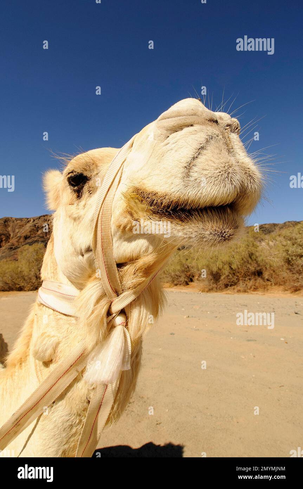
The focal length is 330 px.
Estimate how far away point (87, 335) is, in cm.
64.2
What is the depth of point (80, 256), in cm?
71.0
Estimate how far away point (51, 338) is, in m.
0.68
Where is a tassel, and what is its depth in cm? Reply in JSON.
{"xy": [109, 358], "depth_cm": 61.7}
